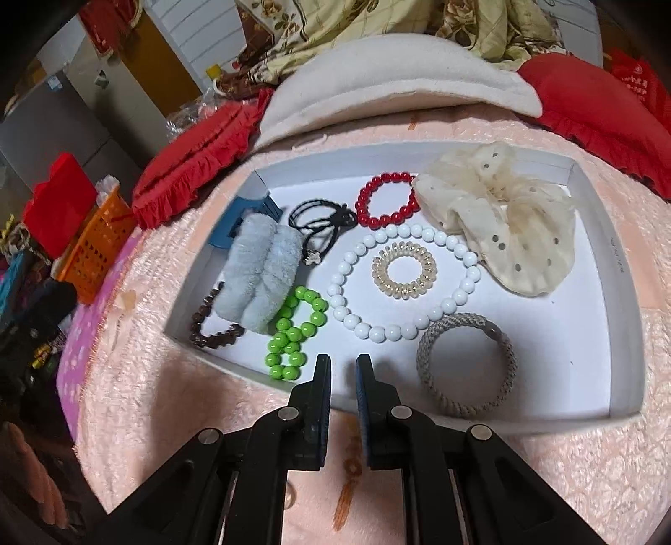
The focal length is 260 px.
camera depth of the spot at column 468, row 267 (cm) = 15
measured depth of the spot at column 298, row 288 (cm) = 18
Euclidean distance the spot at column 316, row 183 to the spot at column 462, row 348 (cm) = 22
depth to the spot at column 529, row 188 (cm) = 12
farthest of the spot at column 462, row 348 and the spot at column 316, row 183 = spot at column 316, row 183
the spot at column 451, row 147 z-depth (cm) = 18
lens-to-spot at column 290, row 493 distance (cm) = 12
